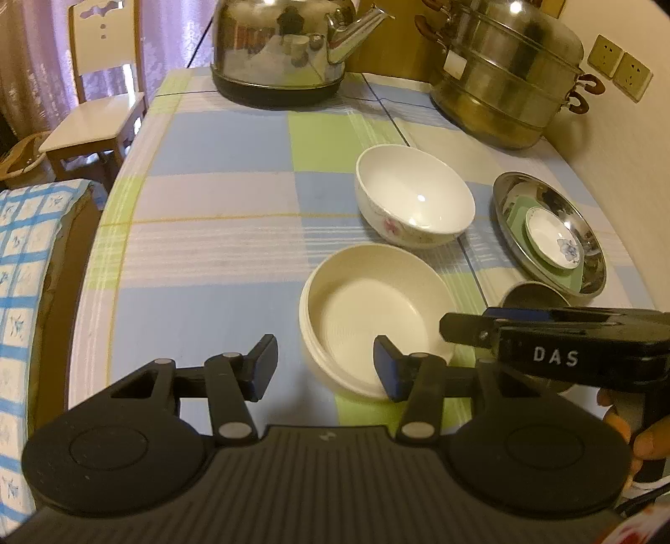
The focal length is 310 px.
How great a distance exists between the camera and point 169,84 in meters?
0.43

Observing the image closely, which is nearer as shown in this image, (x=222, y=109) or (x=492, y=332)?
(x=492, y=332)

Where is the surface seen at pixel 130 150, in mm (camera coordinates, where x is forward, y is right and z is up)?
(325, -254, 149)

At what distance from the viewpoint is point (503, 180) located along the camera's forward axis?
362mm

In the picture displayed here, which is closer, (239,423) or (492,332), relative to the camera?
(239,423)

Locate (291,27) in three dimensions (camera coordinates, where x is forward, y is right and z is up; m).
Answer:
(0.323, -0.048, 0.314)

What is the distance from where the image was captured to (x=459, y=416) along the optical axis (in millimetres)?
214

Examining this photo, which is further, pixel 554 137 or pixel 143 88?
pixel 143 88

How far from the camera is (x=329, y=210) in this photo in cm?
32.1

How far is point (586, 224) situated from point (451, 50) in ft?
1.17

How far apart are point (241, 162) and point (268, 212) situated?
87mm

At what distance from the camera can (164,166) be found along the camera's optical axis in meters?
0.32

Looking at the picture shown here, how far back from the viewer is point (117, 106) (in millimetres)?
966

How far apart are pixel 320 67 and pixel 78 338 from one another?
43.9cm

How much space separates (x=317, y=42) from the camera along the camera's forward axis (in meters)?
0.35

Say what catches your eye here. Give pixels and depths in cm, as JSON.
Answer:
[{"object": "steel plate", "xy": [591, 247], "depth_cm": 33.7}, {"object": "steel kettle", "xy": [280, 45], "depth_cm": 34.1}, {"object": "cream bowl", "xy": [372, 309], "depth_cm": 23.2}, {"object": "white floral bowl", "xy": [413, 194], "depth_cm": 31.8}, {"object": "stacked steamer pot", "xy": [502, 79], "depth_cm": 37.1}, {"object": "white chair", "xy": [98, 121], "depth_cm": 89.4}]

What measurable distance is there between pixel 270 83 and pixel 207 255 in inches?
10.86

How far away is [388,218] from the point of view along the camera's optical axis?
244mm
